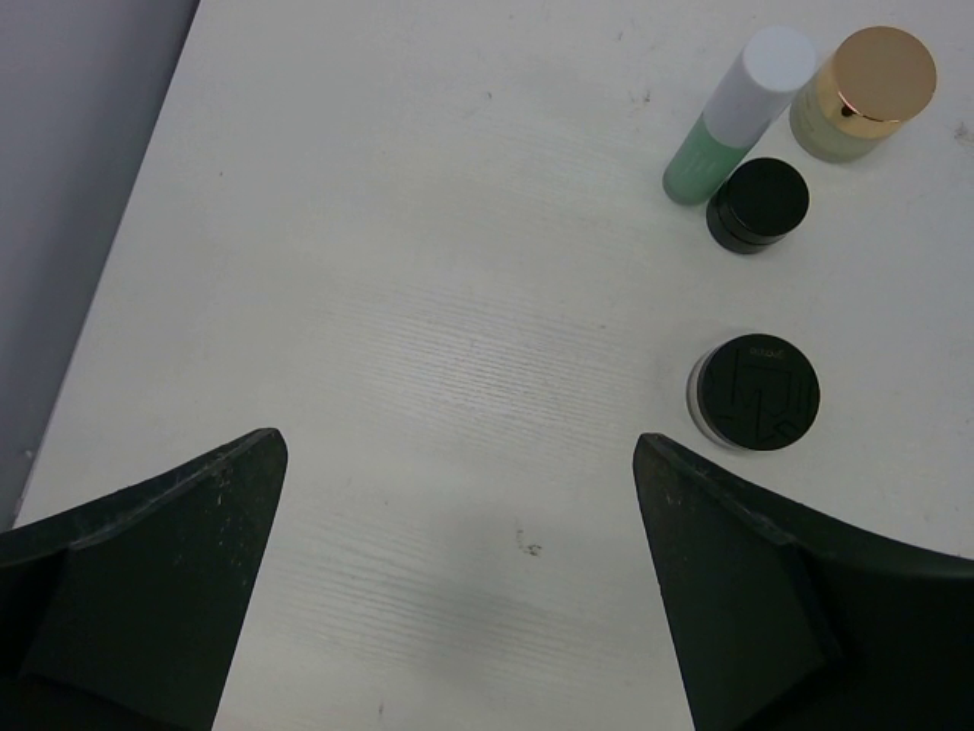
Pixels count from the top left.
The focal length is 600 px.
1. Sharing only one half of the picture, right or left, which half would mostly show the green bottle at (x=731, y=124)?
right
2. Would a gripper starting at the left edge of the image have less or more risk of hitting the green bottle at (x=731, y=124) than one at the right edge?
less
